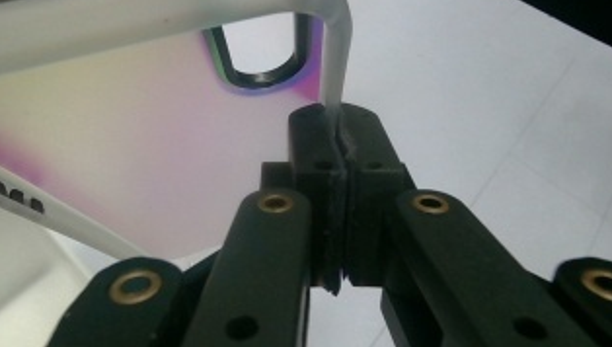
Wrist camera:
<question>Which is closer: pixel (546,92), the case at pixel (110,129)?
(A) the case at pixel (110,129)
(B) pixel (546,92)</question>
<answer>A</answer>
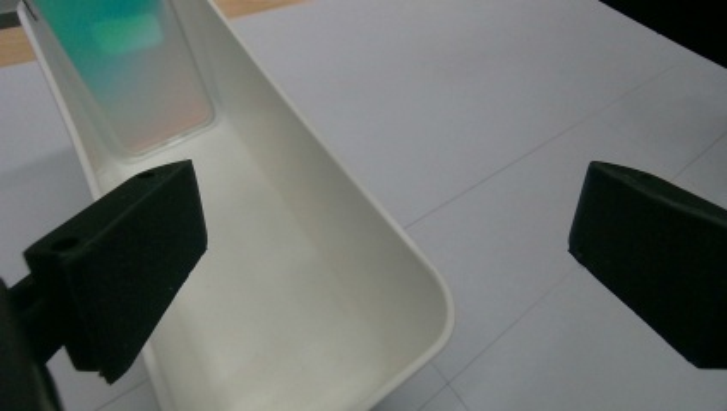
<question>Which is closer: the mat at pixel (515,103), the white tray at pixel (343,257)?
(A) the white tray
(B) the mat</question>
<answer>A</answer>
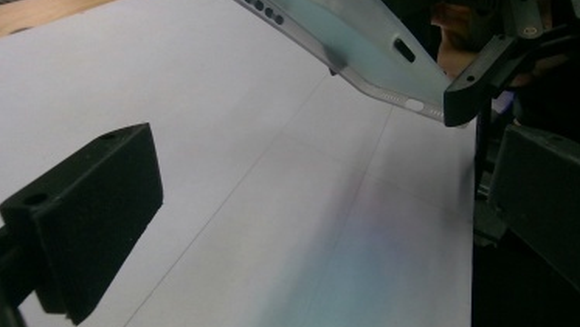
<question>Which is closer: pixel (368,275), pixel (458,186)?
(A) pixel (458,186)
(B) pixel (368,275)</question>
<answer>B</answer>
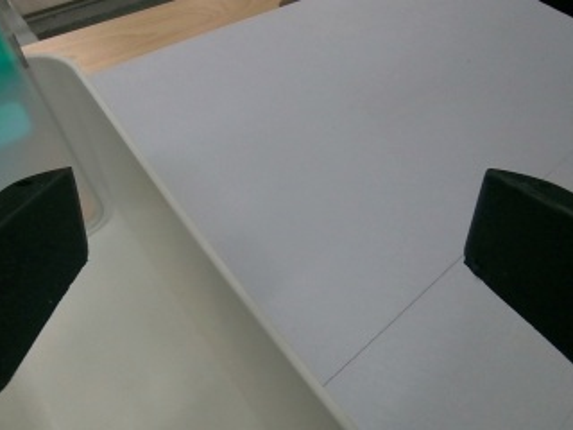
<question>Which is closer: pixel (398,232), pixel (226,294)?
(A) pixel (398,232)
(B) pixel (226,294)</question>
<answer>B</answer>
